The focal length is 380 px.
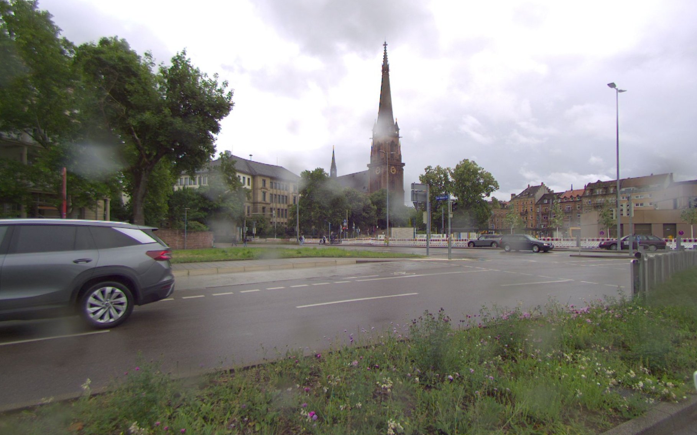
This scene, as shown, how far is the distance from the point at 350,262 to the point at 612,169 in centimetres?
2461

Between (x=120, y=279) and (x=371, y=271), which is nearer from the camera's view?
(x=120, y=279)

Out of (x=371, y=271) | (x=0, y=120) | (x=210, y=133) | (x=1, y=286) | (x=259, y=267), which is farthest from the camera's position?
(x=0, y=120)

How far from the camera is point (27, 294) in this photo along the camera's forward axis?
516cm

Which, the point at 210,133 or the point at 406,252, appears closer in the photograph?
the point at 210,133

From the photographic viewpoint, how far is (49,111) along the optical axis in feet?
90.2

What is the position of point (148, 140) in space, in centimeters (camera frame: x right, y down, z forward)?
(-1019, -376, 1917)

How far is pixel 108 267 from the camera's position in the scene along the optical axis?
18.8ft

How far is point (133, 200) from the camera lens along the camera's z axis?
768 inches

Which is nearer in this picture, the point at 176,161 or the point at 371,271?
the point at 371,271

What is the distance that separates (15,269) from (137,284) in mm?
1498

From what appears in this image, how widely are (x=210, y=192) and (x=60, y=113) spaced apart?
2702 centimetres

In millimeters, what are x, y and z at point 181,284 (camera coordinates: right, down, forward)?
(-2807, 1077, 6300)

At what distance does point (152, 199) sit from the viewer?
41.1m

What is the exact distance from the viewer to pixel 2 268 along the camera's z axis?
201 inches

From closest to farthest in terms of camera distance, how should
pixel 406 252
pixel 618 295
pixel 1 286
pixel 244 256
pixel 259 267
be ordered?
pixel 1 286 → pixel 618 295 → pixel 259 267 → pixel 244 256 → pixel 406 252

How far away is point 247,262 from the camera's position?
1494cm

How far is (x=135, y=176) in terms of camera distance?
776 inches

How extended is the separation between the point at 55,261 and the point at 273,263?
386 inches

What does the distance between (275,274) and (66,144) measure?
78.9ft

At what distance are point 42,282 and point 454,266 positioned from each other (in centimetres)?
1221

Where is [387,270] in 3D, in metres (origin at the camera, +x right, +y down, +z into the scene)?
(1.37, 1.79, 13.28)

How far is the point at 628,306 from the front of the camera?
6.13 metres
